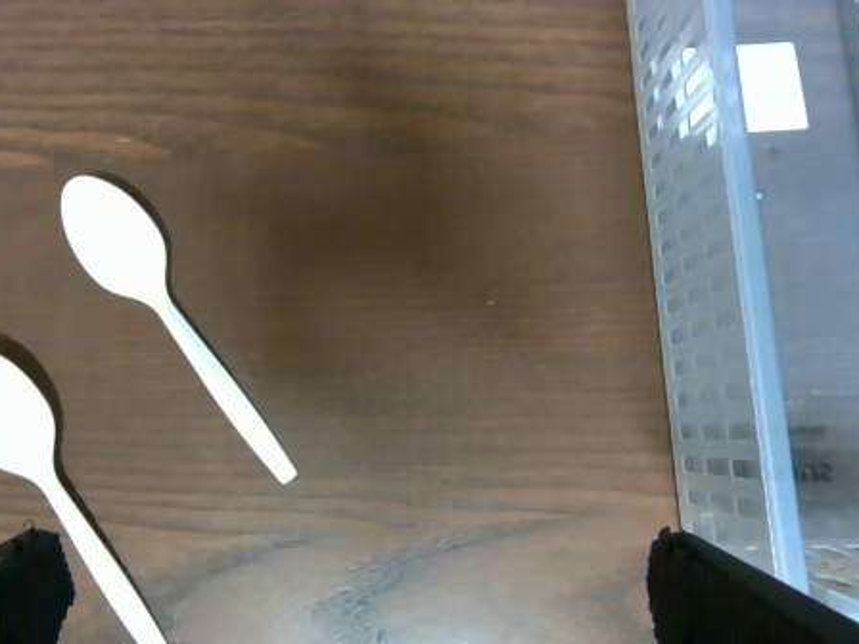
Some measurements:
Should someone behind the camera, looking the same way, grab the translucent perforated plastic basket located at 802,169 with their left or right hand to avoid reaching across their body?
right
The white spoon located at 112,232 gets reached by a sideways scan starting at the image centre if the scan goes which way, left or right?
left
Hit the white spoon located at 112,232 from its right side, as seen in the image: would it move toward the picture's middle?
no
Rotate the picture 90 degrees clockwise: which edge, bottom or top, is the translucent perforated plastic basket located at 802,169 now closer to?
bottom
